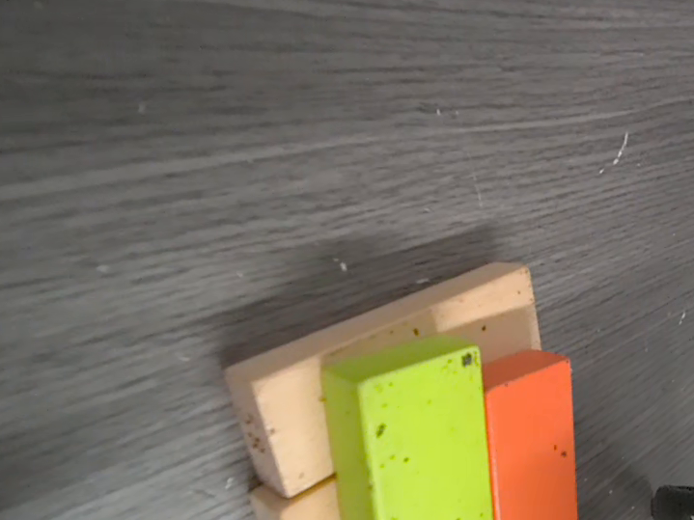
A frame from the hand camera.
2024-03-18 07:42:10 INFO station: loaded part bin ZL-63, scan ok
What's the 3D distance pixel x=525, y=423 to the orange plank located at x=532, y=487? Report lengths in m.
0.016

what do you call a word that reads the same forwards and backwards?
a palindrome

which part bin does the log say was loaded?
the log says part bin ZL-63 was loaded.

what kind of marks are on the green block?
small dark specks

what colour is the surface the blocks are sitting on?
the surface is grey.

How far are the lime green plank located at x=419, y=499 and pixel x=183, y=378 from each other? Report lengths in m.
0.050

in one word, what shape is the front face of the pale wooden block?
rectangular

